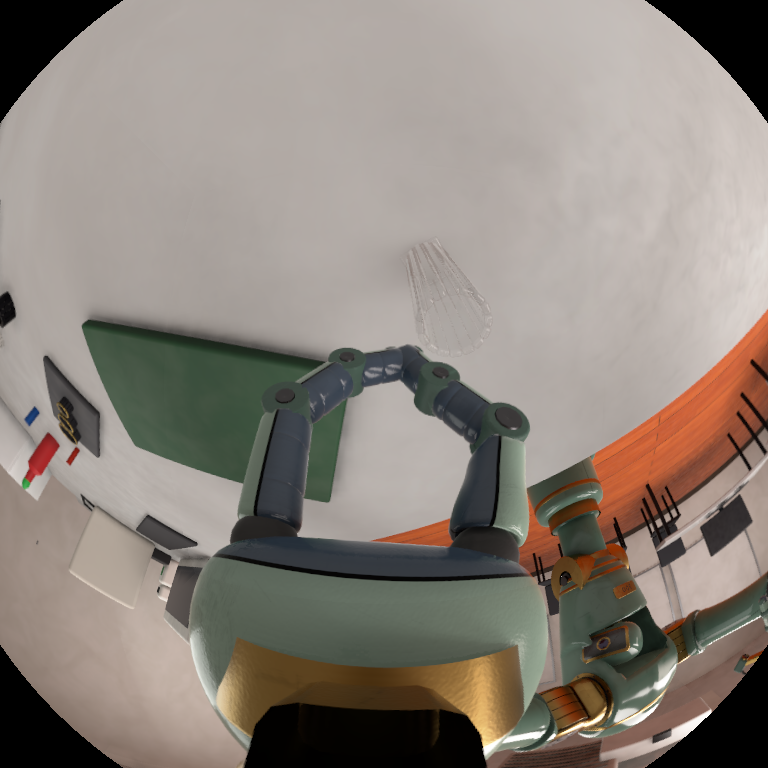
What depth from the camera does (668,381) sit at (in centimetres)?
20.1

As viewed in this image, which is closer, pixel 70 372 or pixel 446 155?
pixel 446 155

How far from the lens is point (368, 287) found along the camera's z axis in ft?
0.55

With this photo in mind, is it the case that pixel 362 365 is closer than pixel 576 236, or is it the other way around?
pixel 362 365

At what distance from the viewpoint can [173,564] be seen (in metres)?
1.06

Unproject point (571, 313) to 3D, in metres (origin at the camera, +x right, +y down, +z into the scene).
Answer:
(0.138, -0.052, 0.170)

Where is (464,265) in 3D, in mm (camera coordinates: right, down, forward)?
(49, -73, 156)

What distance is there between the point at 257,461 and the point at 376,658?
0.131 ft

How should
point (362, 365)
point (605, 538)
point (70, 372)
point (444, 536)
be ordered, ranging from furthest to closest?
point (605, 538) → point (444, 536) → point (70, 372) → point (362, 365)

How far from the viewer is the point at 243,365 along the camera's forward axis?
0.623 feet

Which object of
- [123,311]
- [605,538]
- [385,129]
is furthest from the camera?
[605,538]

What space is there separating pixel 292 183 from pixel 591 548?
664mm

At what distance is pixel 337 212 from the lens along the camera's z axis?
139 millimetres

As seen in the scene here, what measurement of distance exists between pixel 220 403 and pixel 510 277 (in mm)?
247

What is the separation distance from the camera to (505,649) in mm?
20

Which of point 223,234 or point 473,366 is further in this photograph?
point 473,366

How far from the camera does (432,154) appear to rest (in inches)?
4.54

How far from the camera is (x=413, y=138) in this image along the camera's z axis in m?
0.11

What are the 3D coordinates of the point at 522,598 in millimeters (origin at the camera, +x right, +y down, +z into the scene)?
(19, 29, 27)

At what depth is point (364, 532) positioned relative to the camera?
1.338 ft

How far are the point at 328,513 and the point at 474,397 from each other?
365mm

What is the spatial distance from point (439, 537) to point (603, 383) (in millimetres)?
2617

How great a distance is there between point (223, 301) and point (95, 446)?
0.48m
